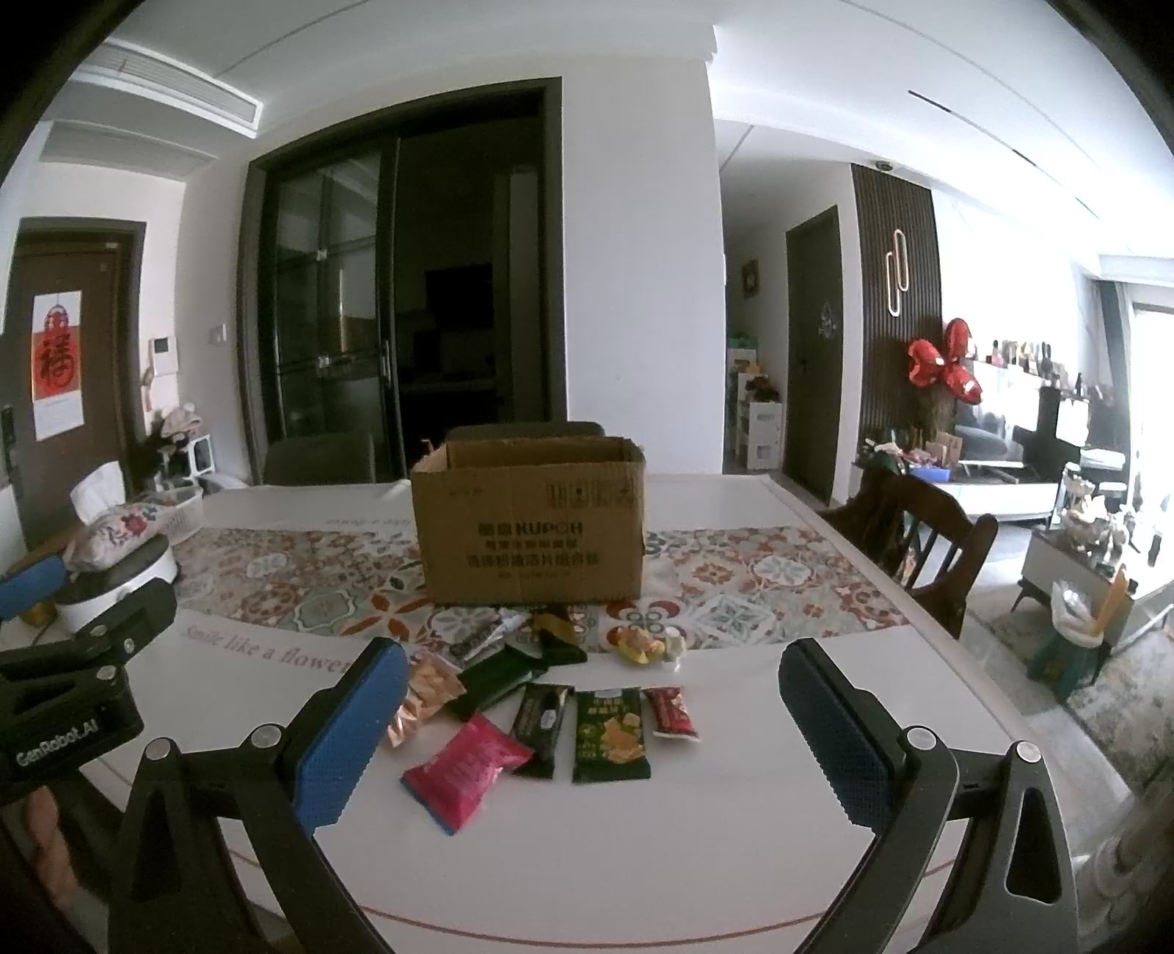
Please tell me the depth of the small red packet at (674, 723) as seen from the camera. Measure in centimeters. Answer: 28.4 cm
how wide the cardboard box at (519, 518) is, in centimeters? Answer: 22.4 cm
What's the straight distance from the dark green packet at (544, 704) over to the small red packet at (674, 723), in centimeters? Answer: 9.7 cm
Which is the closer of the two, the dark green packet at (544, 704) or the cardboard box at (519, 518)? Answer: the dark green packet
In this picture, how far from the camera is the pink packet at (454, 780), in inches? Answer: 9.1 in
